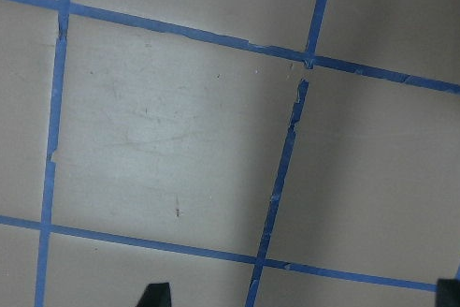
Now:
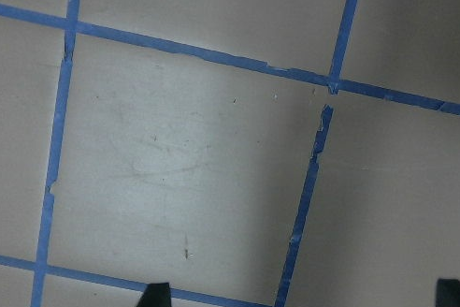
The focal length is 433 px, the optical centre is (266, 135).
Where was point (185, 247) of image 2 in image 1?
[176, 207]
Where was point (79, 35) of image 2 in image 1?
[72, 15]
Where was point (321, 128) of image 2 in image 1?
[298, 100]
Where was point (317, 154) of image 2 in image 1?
[294, 124]
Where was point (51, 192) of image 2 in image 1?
[52, 160]
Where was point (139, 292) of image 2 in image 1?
[136, 247]
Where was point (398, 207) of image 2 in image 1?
[367, 169]
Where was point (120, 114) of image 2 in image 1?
[113, 89]
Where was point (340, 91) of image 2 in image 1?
[315, 66]
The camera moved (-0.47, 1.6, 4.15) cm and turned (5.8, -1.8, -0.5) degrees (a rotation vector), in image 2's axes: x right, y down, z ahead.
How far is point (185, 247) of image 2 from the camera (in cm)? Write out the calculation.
Match in image 1: (176, 207)
Lens distortion: small
Without the rotation = (176, 207) rotated by (-5.8, 1.8, 0.5) degrees = (187, 252)
Shift in y = 252 − 247 = 5 px, too small to triangulate
Depth by eye ≈ 42.3 cm
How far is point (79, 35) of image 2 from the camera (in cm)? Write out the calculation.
Match in image 1: (72, 15)
Lens distortion: small
Without the rotation = (72, 15) rotated by (-5.8, 1.8, 0.5) degrees = (93, 61)
Shift in y = 61 − 35 = 26 px
Pixels from centre = 61 − 135 = -74 px
Depth = (focal length × move down − pixels from centre × move ahead) / shift = (433 × 1.6 − (-74) × 4.15) / 26 = (692.8 − (-307.1)) / 26 = 999.9 / 26 = 38.5 cm
